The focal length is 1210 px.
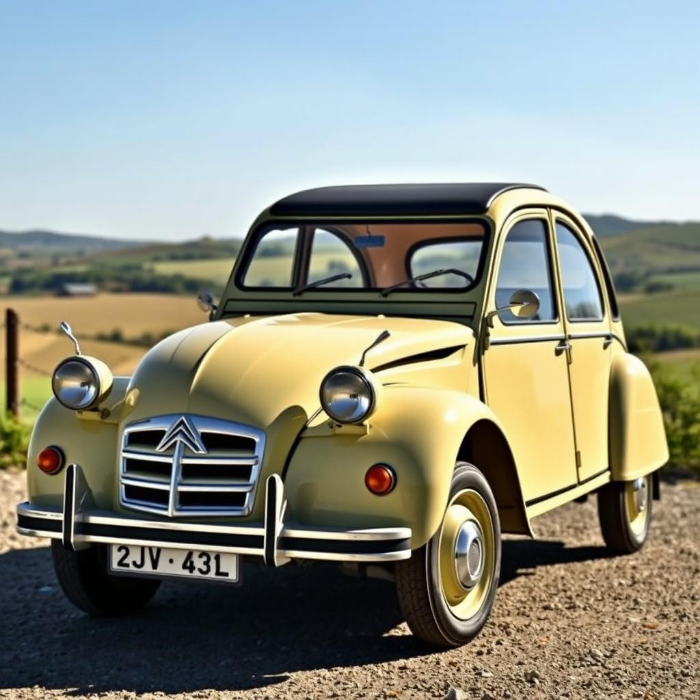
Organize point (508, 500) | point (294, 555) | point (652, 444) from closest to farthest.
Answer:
point (294, 555), point (508, 500), point (652, 444)

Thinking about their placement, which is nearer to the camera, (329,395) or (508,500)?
(329,395)

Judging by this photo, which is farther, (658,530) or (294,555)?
(658,530)

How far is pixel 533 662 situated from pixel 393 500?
1062 millimetres

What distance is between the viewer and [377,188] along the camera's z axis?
7.33 meters

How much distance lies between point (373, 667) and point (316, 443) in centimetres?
104

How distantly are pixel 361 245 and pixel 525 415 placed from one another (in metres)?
1.55

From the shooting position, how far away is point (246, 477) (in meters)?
5.42

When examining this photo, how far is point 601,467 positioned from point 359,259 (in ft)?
6.66

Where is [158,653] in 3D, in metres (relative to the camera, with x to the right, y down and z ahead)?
(-0.91, 1.45, 5.75)

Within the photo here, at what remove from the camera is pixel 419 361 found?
608 centimetres

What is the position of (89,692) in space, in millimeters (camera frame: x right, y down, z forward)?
(-1114, 1469, 5172)

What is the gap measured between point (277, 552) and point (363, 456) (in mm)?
564

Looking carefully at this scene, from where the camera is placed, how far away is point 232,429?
5.45 meters

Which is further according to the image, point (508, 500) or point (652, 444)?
point (652, 444)

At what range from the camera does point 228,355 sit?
5.84 meters

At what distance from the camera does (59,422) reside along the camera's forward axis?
237 inches

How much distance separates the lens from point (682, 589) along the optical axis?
283 inches

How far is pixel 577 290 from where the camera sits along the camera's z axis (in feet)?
25.5

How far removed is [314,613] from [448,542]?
4.16ft

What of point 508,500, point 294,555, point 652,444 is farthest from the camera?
point 652,444

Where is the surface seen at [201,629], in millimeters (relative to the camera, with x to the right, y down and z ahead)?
(-762, 1434, 6184)

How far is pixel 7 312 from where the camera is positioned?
12172 mm
